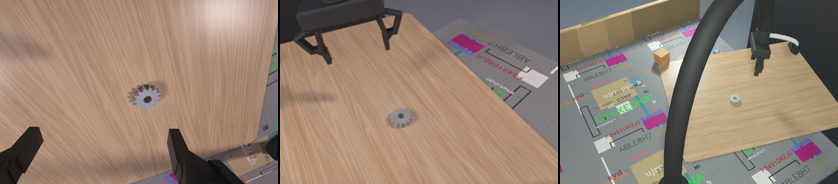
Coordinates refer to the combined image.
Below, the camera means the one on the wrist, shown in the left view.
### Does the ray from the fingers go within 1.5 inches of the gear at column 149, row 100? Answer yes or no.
No.

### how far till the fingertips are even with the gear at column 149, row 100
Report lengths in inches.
It's 4.5 inches.

